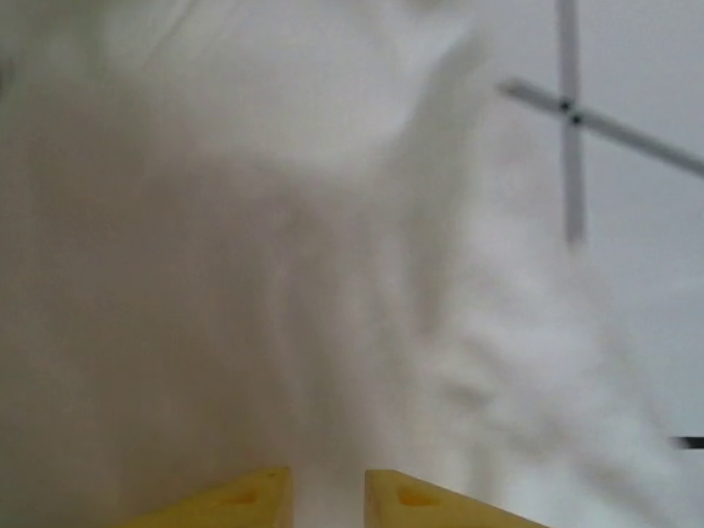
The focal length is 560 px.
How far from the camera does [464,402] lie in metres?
0.138

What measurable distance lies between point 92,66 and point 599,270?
0.149m

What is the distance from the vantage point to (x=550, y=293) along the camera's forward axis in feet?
0.532

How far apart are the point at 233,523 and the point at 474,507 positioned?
3.3 cm

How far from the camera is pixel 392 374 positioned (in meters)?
0.129

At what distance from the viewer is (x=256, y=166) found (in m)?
0.119

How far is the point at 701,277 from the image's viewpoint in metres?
0.207

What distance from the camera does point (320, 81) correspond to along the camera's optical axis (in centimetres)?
13.2

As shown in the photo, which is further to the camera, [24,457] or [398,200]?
[398,200]

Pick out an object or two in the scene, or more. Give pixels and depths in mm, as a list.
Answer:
- t-shirt (223, 232): 113 mm

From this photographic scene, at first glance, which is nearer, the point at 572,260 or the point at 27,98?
the point at 27,98

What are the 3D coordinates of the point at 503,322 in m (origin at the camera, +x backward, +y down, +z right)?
(-0.150, 0.016, 0.040)

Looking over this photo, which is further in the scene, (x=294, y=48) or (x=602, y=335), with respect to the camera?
(x=602, y=335)

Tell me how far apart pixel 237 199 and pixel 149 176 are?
0.018 meters

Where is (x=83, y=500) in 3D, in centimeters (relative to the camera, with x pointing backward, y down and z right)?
(-9.0, 4.0, -4.6)

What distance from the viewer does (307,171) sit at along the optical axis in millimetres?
126

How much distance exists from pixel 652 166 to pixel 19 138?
0.194 metres

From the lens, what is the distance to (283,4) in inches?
5.12
